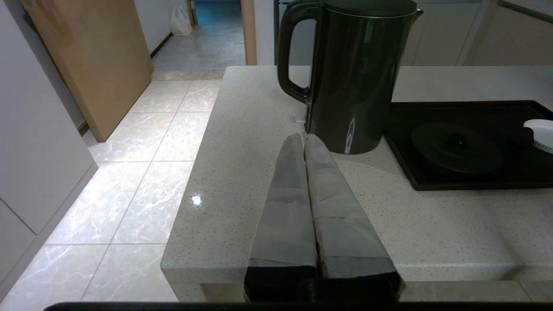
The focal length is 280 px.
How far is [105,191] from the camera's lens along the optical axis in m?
1.615

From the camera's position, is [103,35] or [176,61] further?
[176,61]

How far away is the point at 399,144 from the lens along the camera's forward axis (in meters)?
0.493

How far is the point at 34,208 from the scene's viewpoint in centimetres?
132.2

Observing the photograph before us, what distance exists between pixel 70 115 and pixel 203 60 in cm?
188.1

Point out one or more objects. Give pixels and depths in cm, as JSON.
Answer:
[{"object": "kettle", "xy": [354, 77], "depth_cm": 39.8}]

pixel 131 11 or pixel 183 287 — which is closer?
pixel 183 287

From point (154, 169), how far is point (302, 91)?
5.061ft

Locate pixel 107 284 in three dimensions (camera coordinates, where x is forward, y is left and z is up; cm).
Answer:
(120.3, 73.3, -54.1)

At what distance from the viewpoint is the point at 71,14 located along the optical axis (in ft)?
5.467

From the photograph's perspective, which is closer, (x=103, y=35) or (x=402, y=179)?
(x=402, y=179)

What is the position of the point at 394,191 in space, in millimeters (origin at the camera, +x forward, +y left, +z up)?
(415, -174, -49)

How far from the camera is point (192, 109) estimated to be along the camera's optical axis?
2.374 meters

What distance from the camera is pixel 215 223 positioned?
14.64 inches

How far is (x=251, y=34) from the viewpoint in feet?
7.962

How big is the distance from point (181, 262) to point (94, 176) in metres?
1.721

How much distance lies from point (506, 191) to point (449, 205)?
10.3cm

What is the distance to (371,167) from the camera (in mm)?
457
